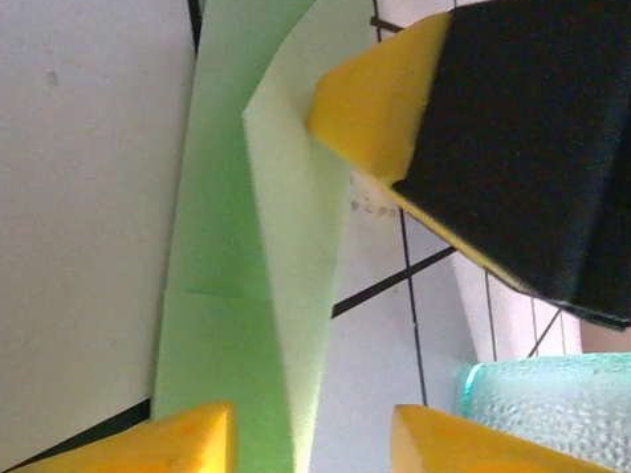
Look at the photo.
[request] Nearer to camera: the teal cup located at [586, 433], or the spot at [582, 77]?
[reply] the spot at [582, 77]
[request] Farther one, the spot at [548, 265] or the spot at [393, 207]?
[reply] the spot at [393, 207]
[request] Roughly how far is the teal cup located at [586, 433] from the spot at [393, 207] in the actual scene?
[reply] 12.0 cm
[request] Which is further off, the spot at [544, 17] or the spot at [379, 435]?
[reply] the spot at [379, 435]
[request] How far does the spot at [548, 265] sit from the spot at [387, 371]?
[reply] 11.5 cm
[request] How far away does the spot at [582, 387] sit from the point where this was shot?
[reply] 22.1 cm
